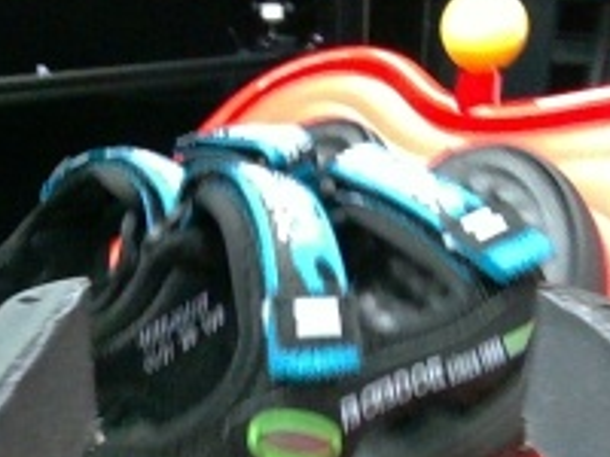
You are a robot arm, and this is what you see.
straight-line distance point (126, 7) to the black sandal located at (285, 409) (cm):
122.3
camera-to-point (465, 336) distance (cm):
17.3
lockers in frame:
nope
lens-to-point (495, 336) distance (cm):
17.5
